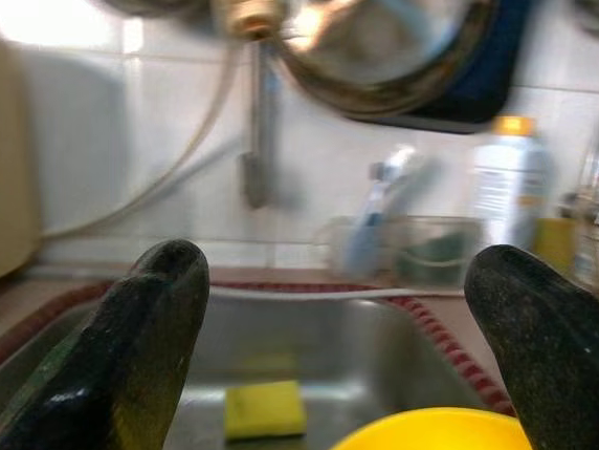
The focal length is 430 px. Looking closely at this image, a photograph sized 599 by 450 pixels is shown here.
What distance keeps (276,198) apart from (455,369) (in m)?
0.322

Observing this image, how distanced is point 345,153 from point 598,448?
539 mm

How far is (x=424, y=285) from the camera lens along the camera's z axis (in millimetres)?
510

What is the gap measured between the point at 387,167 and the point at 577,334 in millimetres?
465

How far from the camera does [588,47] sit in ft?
1.887

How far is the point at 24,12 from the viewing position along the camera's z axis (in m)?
0.519

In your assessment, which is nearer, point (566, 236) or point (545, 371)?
point (545, 371)

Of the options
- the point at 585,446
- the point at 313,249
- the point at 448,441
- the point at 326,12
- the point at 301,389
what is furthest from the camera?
the point at 313,249

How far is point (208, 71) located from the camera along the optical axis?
0.546 meters

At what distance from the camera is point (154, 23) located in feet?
1.750

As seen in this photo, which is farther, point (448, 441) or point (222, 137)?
point (222, 137)

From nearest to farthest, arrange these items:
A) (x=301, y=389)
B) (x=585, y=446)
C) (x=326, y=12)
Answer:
1. (x=585, y=446)
2. (x=326, y=12)
3. (x=301, y=389)

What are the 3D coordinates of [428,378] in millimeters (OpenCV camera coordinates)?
(131, 154, 416)

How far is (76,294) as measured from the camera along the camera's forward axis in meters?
0.482

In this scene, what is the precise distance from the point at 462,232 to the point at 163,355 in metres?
0.499

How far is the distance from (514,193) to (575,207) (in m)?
0.158

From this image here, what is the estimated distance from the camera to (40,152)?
1.809 ft

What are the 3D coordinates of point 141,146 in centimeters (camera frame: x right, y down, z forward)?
(-20.6, -10.3, 55.9)

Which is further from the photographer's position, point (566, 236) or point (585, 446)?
point (566, 236)

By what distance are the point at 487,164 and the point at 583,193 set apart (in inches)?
7.13

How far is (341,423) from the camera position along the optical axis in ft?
1.660

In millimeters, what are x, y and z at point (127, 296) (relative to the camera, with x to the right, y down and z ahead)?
(-29, 12, 71)

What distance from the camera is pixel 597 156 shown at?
57.8cm
